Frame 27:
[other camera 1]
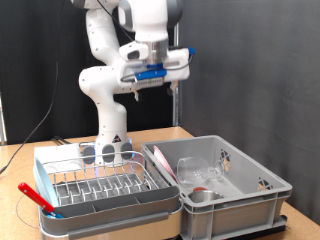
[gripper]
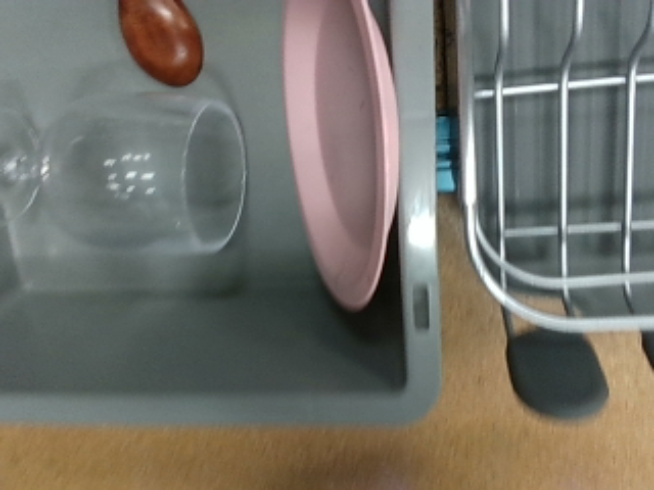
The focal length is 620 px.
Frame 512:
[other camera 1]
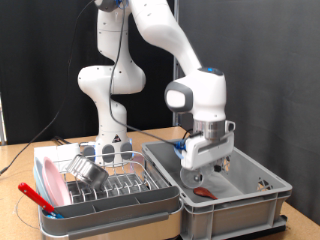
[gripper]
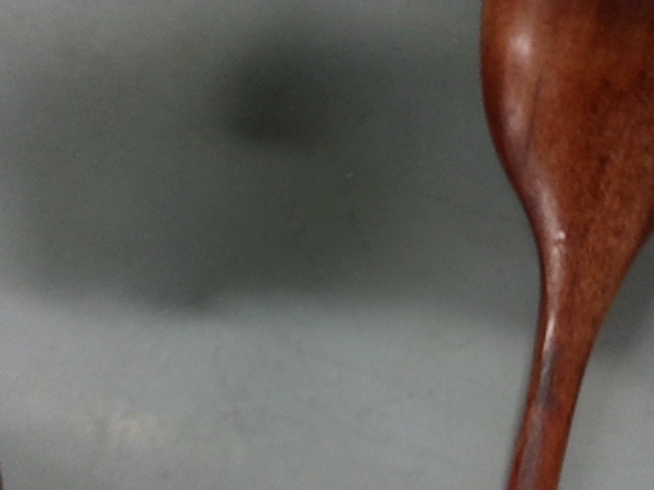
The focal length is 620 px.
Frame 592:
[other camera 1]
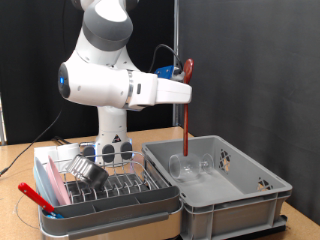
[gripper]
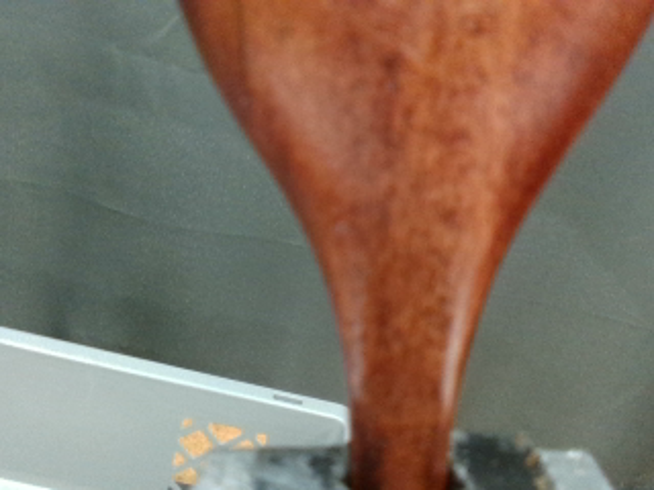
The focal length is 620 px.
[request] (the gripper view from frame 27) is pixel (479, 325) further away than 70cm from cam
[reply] no
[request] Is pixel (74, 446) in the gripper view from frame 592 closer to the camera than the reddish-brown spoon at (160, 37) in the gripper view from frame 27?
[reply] no
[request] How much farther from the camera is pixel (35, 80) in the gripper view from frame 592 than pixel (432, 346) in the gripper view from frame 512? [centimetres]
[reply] 37.9cm
